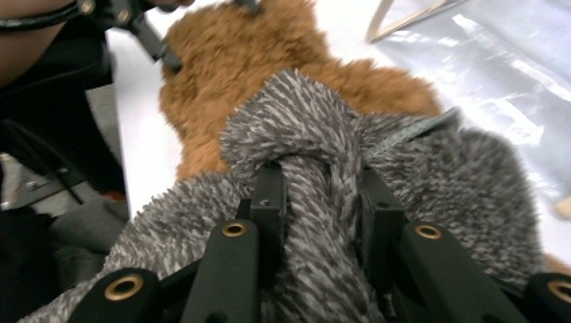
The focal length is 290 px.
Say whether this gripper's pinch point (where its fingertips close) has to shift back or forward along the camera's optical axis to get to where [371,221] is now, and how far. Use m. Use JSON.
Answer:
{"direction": "back", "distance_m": 0.037}

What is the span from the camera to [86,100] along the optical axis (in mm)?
426

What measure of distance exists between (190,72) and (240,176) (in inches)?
4.75

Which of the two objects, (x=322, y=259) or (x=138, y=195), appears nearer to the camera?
(x=322, y=259)

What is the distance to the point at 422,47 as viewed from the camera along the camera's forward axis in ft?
1.02

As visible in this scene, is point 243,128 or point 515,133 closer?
point 243,128

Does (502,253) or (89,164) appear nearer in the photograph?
(502,253)

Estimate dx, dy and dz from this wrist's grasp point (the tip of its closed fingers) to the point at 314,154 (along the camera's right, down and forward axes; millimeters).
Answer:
(0, -9, -20)

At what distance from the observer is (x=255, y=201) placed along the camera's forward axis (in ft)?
0.25

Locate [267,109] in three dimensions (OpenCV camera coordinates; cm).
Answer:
(-0.6, -1.8, 10.4)

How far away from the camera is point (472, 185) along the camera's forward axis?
106 millimetres

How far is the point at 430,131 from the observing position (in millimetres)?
120

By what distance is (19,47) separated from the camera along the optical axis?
0.31m

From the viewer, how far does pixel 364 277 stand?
0.247 ft

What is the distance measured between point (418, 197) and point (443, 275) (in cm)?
5.3

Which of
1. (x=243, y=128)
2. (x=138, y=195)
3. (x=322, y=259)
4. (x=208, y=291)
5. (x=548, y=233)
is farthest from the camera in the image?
(x=138, y=195)

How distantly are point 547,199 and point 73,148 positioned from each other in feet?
1.86

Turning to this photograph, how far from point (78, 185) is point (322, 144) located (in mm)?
1403

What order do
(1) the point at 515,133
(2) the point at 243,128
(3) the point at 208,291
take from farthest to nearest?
(1) the point at 515,133
(2) the point at 243,128
(3) the point at 208,291

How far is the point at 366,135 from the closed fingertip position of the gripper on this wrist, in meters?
0.03

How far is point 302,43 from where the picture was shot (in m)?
0.20

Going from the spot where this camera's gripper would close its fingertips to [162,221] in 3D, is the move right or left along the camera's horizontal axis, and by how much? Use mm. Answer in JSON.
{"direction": "left", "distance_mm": 51}

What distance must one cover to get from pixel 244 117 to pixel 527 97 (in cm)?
26.3

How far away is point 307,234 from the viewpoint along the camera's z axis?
7.7 cm

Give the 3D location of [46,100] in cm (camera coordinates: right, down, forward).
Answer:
(-29.9, -7.7, 36.4)

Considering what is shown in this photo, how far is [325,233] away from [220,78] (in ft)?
0.47

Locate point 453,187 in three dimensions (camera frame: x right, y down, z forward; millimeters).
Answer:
(61, 10, 105)
